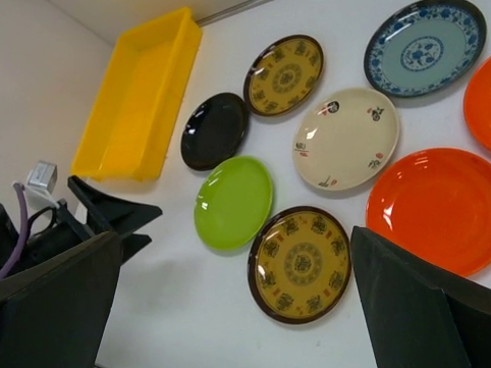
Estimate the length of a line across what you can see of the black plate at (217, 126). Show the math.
Physical span ≈ 14.7 cm
Edge pixels: (195, 169), (233, 93)
Apparent span = sqrt((233 - 195)^2 + (169 - 93)^2) = 85 px
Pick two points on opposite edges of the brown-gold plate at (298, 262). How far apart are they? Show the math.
Physical span ≈ 14.8 cm
Edge pixels: (299, 207), (299, 323)
Apparent span = 323 - 207 = 116 px
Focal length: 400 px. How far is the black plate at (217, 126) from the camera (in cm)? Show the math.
Depth = focal length * physical span / apparent span = 400 * 14.7 / 85 = 69.2 cm
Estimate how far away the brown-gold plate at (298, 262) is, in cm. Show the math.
Depth = focal length * physical span / apparent span = 400 * 14.8 / 116 = 51.0 cm
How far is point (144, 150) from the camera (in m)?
0.730
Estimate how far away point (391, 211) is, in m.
0.469
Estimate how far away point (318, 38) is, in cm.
64.6
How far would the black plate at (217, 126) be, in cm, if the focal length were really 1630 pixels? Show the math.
Depth = focal length * physical span / apparent span = 1630 * 14.7 / 85 = 281.9 cm
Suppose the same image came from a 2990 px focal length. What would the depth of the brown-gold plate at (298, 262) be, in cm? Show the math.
Depth = focal length * physical span / apparent span = 2990 * 14.8 / 116 = 381.5 cm
